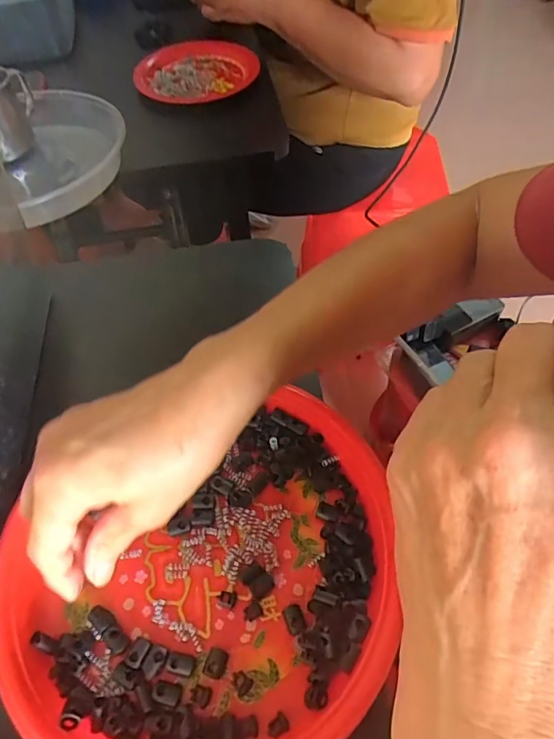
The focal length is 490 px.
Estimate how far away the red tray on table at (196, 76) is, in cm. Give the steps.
Edge pixels: (132, 77), (260, 68)
Real span ≈ 16.9 cm
Span in the image = √((260 - 132)² + (77 - 68)²) = 128 px
Depth = focal length · real span / span in the image = 490 · 16.9 / 128 = 64.7 cm
